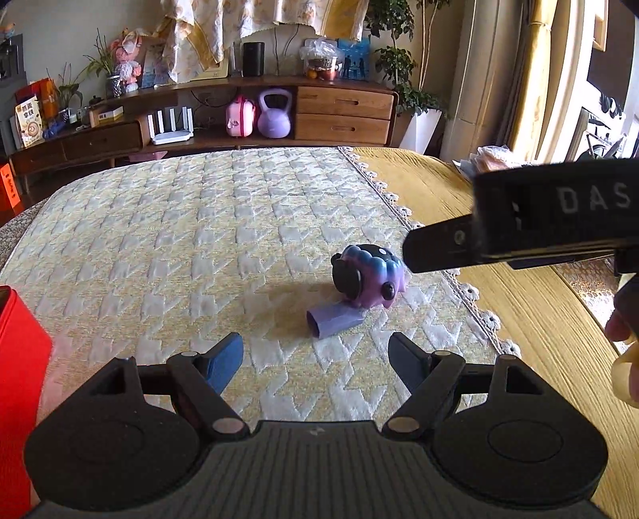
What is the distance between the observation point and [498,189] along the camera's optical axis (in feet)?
0.231

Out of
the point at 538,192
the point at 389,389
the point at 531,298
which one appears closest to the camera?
the point at 538,192

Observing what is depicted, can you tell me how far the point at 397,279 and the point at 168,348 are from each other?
0.170 m

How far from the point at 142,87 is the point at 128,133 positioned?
1.137 ft

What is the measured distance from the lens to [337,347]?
0.203 m

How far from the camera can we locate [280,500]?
3.8cm

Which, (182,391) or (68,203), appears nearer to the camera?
(182,391)

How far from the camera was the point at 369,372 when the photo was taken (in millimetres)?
189

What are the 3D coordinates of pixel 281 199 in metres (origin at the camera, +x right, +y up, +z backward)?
(-0.041, 0.079, -0.348)

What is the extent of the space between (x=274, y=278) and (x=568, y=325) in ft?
0.996

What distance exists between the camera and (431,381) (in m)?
0.079

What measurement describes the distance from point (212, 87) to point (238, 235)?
1.378 m

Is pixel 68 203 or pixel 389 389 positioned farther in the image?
pixel 68 203

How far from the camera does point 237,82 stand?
4.178 ft

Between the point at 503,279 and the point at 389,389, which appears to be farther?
the point at 503,279

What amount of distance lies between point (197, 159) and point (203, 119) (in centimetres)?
141.5

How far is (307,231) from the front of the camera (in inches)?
11.95

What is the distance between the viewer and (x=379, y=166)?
452mm

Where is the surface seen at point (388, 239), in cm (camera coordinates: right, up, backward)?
(7.5, 2.8, -30.5)

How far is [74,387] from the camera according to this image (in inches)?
5.86

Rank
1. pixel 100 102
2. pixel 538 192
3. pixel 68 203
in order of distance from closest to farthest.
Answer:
pixel 538 192, pixel 68 203, pixel 100 102

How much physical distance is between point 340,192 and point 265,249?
0.463ft

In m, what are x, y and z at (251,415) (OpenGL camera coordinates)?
(-0.039, -0.089, -0.160)
